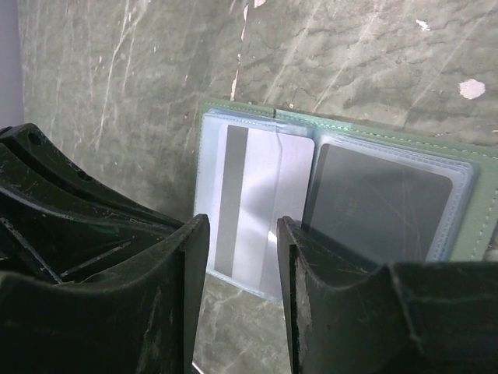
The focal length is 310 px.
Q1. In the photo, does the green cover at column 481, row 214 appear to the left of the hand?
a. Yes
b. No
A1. b

